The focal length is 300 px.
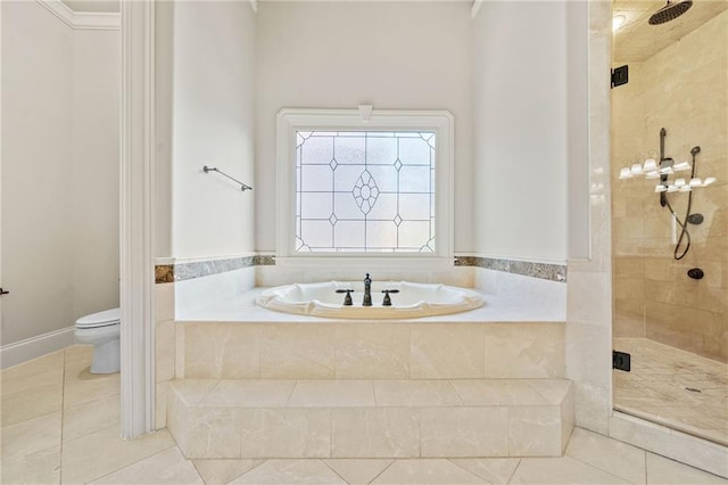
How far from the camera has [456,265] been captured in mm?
2611

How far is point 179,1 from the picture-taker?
1520 mm

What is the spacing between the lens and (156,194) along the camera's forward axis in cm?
139

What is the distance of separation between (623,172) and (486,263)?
1.03 meters

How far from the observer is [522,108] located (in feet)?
6.40

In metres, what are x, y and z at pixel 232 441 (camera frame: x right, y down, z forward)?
(-0.54, 0.81, 1.24)

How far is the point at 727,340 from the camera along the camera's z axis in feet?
6.62

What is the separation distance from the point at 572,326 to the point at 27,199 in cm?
364

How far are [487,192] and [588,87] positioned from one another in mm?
1002

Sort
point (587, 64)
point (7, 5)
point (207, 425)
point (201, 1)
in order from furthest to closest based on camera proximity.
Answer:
1. point (7, 5)
2. point (201, 1)
3. point (587, 64)
4. point (207, 425)

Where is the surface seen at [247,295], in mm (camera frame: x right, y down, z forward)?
(-832, 378, 2166)

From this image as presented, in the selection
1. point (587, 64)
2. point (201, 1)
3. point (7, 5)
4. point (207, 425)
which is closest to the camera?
point (207, 425)

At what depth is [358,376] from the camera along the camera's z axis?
1456 millimetres

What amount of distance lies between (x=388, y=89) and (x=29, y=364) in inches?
133

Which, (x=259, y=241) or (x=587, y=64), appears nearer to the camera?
(x=587, y=64)

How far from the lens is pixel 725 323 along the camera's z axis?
2.05m

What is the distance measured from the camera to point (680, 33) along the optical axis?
2119 mm

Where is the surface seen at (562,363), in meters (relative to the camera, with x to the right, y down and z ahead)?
(0.97, 0.59, 1.48)

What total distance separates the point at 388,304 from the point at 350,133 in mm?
1517

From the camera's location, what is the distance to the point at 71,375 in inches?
77.4

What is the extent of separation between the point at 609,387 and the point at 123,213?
231 cm

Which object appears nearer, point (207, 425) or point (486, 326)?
point (207, 425)

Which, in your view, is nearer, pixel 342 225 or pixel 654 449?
pixel 654 449
